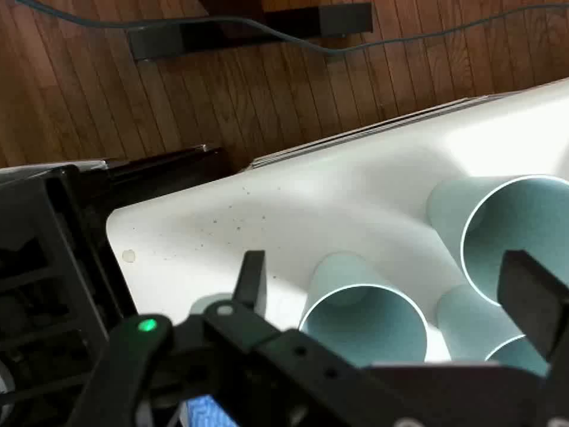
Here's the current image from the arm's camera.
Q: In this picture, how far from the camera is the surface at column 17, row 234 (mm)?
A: Around 391 millimeters.
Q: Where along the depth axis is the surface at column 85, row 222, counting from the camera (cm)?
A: Roughly 41.9 centimeters.
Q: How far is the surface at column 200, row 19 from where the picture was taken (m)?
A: It's 1.157 meters away.
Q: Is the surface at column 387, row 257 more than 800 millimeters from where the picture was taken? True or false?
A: false
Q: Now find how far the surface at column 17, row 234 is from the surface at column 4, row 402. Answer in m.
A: Looks like 0.161 meters.
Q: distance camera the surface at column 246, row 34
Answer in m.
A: Roughly 1.176 meters.
